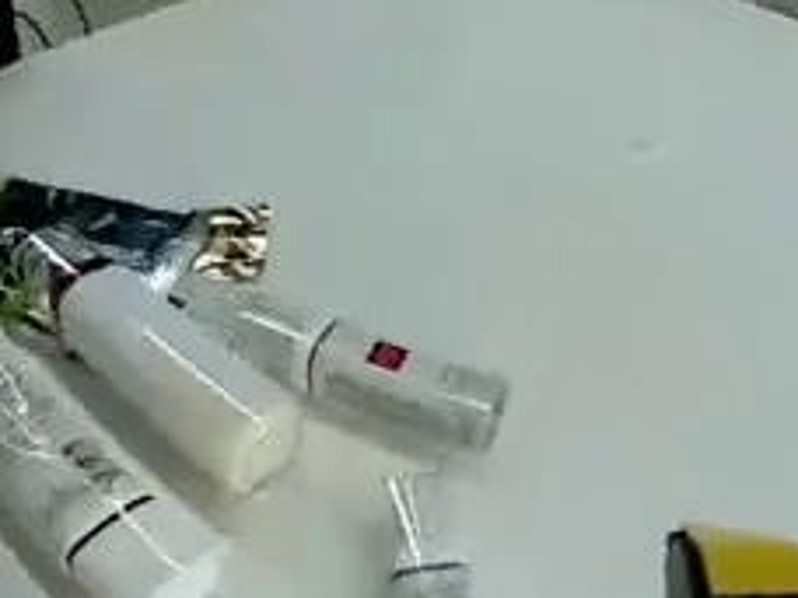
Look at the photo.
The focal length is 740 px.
> Answer false or true: the white tube is to the right of the white bottle at (176, 375).
False
> If you cut out the white bottle at (176, 375) and the white tube and pasted them in a row keeping their left-to-right order, which would be leftmost, the white tube or the white bottle at (176, 375)?
The white tube
